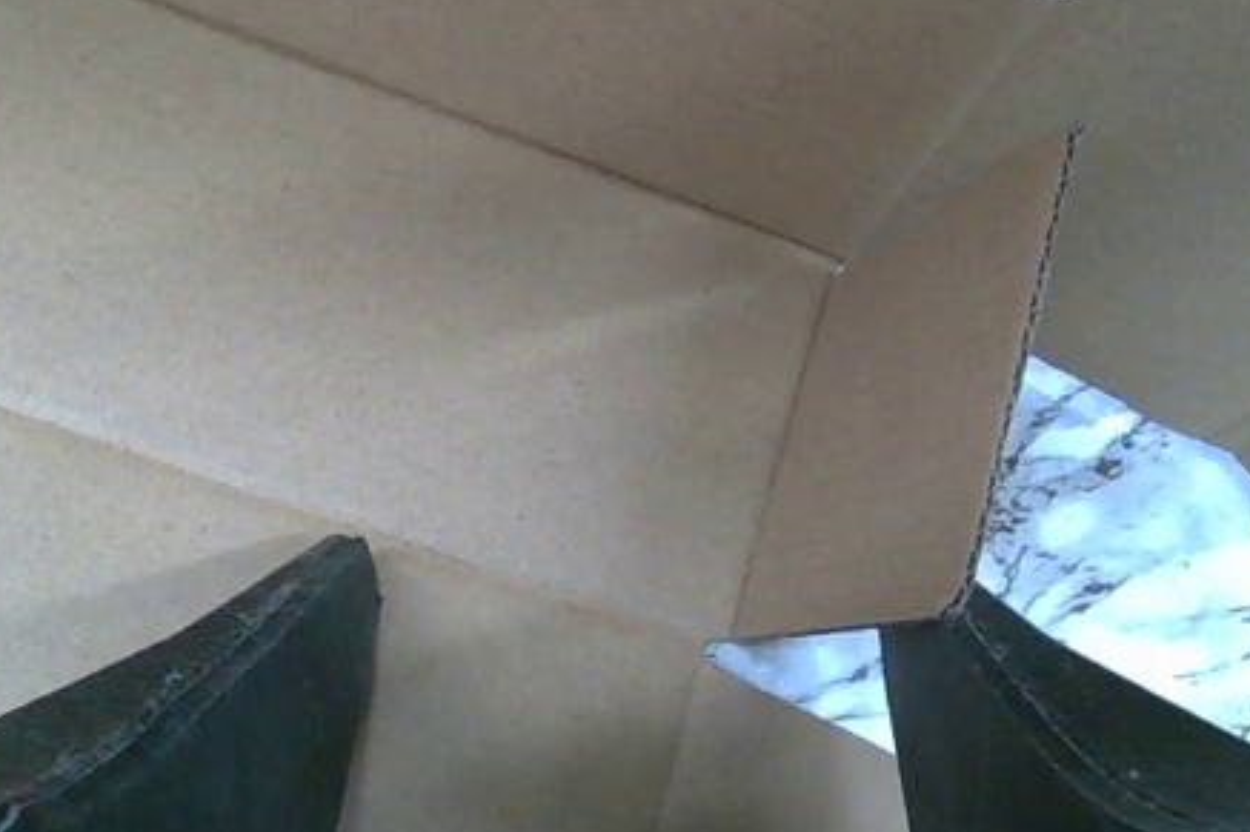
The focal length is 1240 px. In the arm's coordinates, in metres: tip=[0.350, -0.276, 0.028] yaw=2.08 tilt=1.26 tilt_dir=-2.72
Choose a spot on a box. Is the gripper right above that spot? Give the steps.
Box: at (210, 135)
Where the gripper would land: (598, 589)
Error right in the image ≈ -0.054 m
Error up in the image ≈ 0.054 m
Image right, in the arm's axes = (cos(yaw), sin(yaw)) = (cos(2.08), sin(2.08)) = (-0.487, 0.873)
Image up, in the arm's axes = (-sin(yaw), cos(yaw)) = (-0.873, -0.487)
Move = error right × image right + error up × image up = -0.054 × (-0.487, 0.873) + 0.054 × (-0.873, -0.487) = (-0.021, -0.073) m
Target = tip + move = (0.350, -0.276) + (-0.021, -0.073) = (0.329, -0.349) m
Length of the move = √((-0.021)² + (-0.073)²) = 0.076 m
Lined up (within 0.02 m)? 0.076 ≥ 0.02, so no
